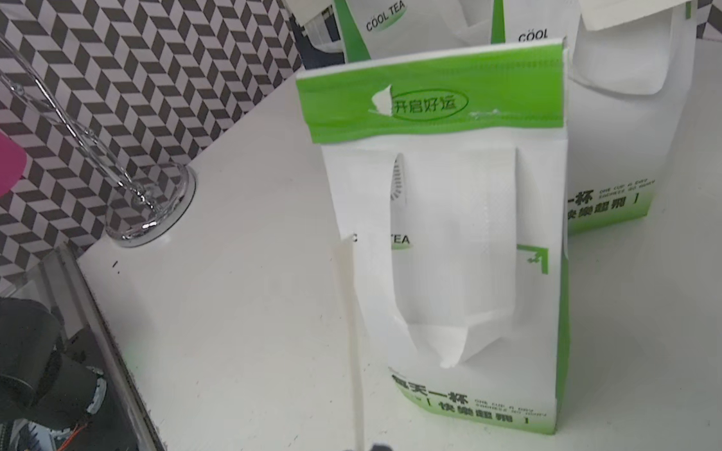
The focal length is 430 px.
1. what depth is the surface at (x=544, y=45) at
154 mm
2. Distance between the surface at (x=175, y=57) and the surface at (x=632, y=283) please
665 mm
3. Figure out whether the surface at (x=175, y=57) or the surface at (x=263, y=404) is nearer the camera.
the surface at (x=263, y=404)
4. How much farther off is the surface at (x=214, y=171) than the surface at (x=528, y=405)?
354 mm
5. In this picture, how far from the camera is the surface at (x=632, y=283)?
370 mm
